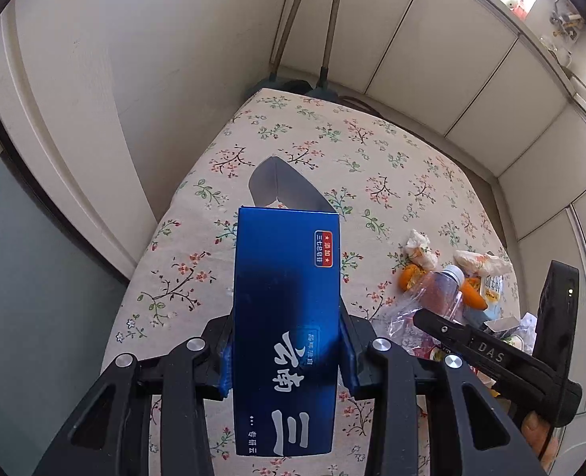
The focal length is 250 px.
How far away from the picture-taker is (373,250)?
0.920ft

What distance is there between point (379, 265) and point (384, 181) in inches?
5.05

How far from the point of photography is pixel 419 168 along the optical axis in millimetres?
369

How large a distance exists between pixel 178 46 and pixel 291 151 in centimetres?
27.8

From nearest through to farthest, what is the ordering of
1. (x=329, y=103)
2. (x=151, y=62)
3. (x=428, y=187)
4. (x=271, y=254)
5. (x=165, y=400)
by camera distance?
1. (x=165, y=400)
2. (x=271, y=254)
3. (x=151, y=62)
4. (x=428, y=187)
5. (x=329, y=103)

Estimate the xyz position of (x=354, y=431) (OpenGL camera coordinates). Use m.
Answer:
(0.062, -0.193, -0.182)

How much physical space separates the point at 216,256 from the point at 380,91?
92.7cm

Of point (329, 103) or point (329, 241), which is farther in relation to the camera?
point (329, 103)

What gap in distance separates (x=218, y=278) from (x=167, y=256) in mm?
56

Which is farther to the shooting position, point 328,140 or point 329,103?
point 329,103

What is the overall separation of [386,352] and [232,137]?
12.51 inches

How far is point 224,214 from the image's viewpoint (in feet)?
0.826

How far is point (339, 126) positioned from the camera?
1.184 ft

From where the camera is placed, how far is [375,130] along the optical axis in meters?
0.375

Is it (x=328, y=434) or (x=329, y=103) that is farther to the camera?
(x=329, y=103)

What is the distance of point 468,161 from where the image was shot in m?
0.928

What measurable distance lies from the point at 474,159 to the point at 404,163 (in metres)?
0.920

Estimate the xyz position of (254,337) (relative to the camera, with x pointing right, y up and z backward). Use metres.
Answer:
(-0.014, -0.037, -0.085)

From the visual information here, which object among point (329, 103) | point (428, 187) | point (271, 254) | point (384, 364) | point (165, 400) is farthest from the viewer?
point (329, 103)

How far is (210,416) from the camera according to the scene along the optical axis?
165 mm

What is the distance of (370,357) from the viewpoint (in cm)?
7.5

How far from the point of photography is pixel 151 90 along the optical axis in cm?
28.3

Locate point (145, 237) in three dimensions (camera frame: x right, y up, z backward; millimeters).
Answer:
(-162, 1, -235)
